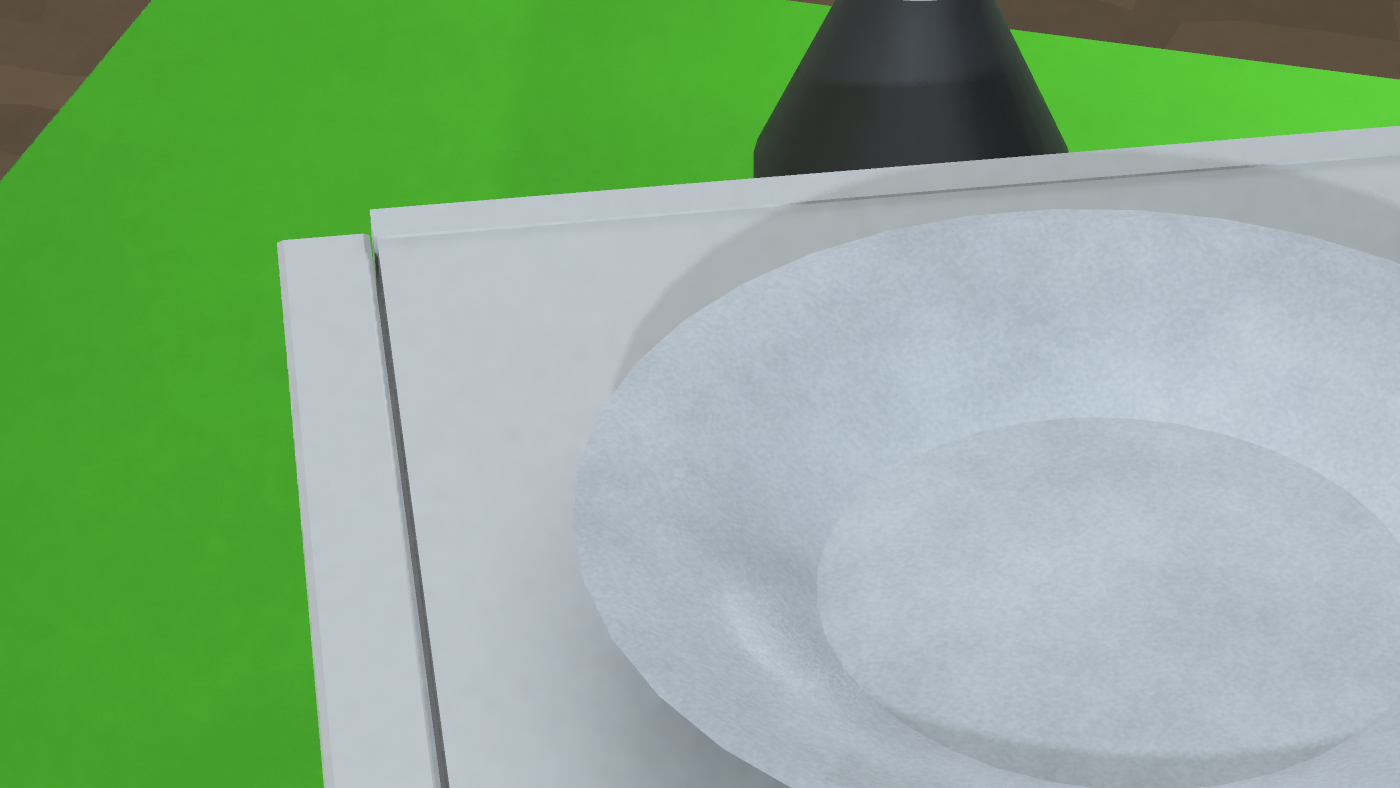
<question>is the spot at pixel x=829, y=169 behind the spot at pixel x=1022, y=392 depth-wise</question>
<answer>Yes.</answer>
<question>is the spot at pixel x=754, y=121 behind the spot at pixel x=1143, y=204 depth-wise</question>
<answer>Yes.</answer>
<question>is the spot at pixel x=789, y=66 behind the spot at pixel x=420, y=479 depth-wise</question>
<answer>Yes.</answer>
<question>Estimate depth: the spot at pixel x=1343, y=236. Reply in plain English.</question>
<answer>Roughly 55.5 centimeters from the viewpoint.</answer>
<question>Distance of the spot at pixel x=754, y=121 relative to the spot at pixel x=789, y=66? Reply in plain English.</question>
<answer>Just about 3.0 centimeters.</answer>
